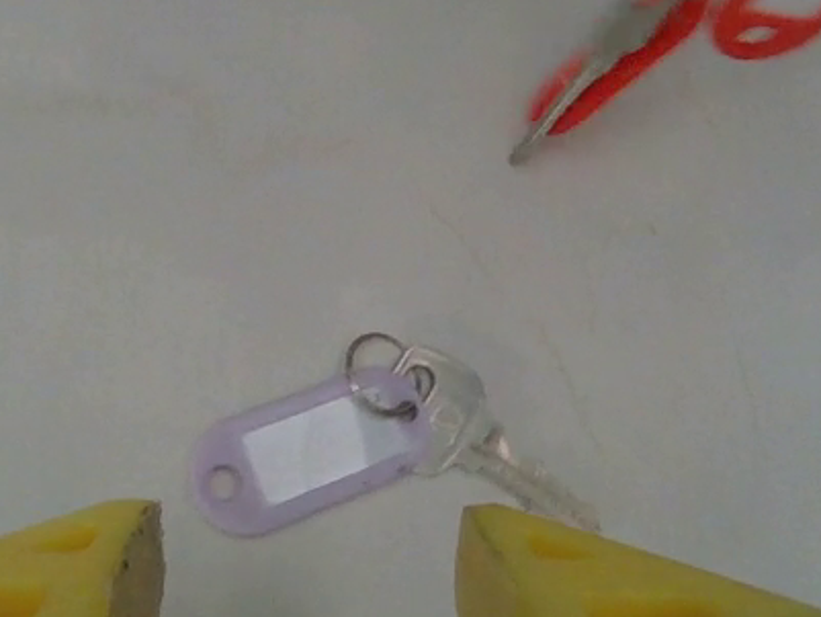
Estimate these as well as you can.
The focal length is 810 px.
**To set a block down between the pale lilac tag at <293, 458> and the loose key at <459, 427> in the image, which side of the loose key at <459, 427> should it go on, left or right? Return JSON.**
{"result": "left"}

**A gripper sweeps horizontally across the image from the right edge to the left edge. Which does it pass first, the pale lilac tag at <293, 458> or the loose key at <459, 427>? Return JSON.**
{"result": "the loose key"}

